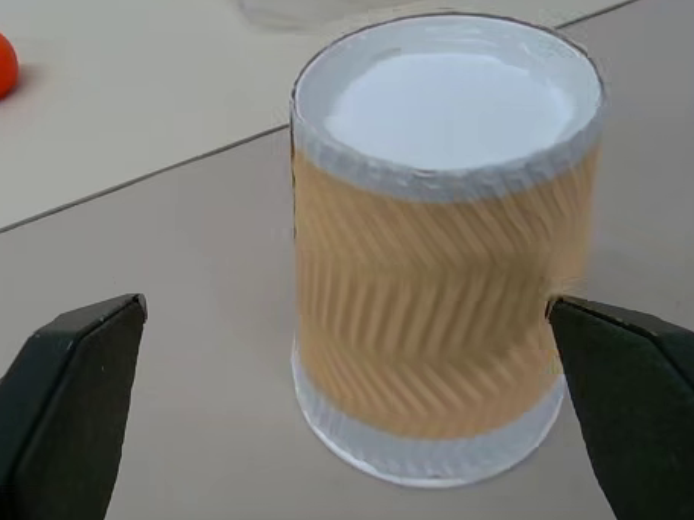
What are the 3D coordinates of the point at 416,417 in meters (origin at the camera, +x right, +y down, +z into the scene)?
(0.015, 0.036, 0.136)

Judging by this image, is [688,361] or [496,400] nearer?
[688,361]

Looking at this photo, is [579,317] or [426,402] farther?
[426,402]

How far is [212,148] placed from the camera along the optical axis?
0.830ft

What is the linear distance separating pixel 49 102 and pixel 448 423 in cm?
26.1

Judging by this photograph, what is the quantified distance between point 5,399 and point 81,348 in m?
0.011

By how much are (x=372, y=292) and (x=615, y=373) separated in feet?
0.149

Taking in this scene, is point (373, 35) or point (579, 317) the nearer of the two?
point (579, 317)

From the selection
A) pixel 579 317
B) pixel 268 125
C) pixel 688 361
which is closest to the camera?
pixel 688 361

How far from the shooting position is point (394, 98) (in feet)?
0.385

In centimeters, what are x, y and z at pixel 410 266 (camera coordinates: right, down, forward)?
(1.1, 0.1, 11.0)

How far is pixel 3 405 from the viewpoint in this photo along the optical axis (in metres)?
0.062

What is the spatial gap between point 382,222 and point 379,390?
1.72 inches

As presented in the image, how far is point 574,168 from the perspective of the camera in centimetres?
11.0

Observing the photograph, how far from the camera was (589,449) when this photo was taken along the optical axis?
0.095 meters

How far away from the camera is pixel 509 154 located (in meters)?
0.102

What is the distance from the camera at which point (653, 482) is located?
7.7 centimetres

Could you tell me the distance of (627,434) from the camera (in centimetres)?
8.3

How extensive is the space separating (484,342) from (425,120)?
4.5cm

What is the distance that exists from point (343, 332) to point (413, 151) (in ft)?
0.137

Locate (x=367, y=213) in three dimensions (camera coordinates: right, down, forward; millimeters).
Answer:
(3, -8, 106)

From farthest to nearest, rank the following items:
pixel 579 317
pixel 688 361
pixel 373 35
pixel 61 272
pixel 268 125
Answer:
pixel 268 125, pixel 61 272, pixel 373 35, pixel 579 317, pixel 688 361

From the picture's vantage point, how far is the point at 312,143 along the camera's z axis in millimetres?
111
